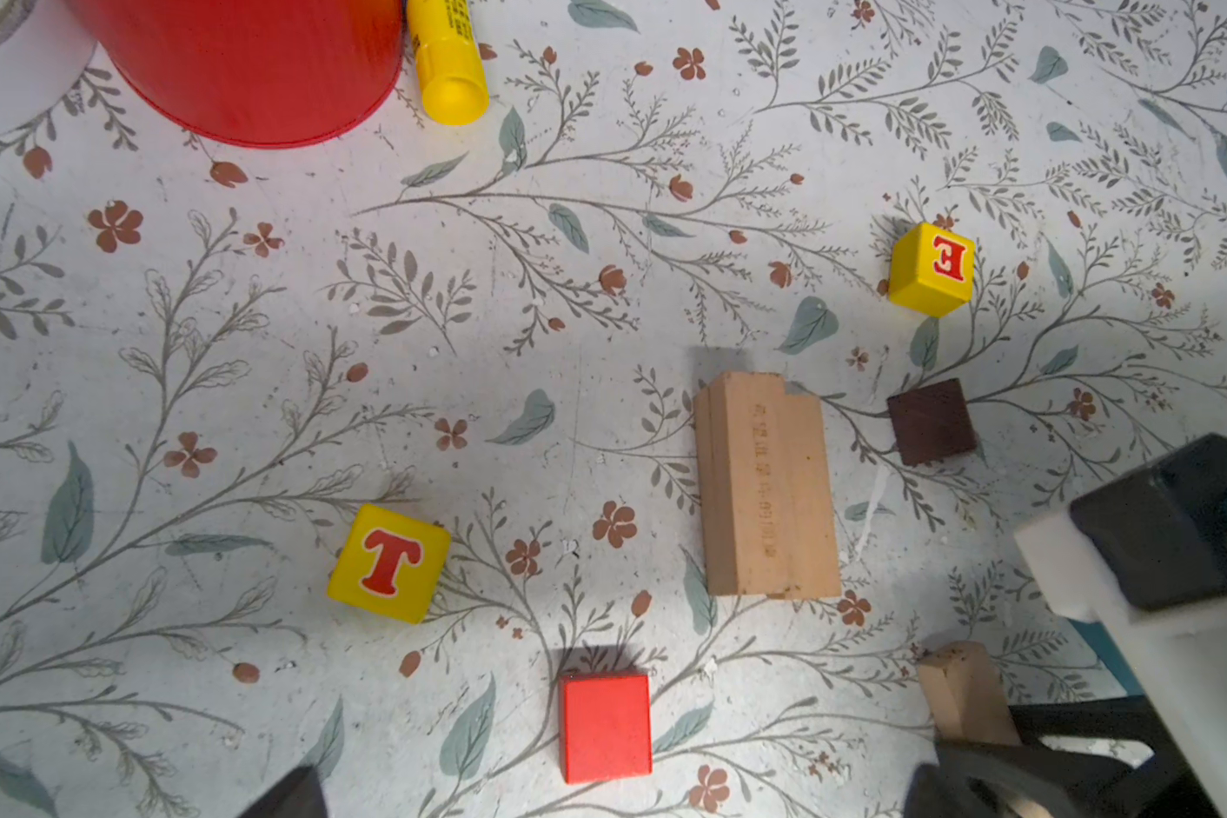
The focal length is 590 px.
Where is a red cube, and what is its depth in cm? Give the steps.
Pixel: (605, 728)
Edges: (562, 730), (651, 725)
Apparent size = √((651 − 562)² + (730 − 725)²) = 89 px
True size ≈ 3.0 cm
Depth = focal length × true size ÷ apparent size = 590 × 3.0 ÷ 89 = 19.9 cm
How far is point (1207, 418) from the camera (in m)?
0.307
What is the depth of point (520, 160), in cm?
24.0
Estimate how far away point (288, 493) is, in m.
0.199
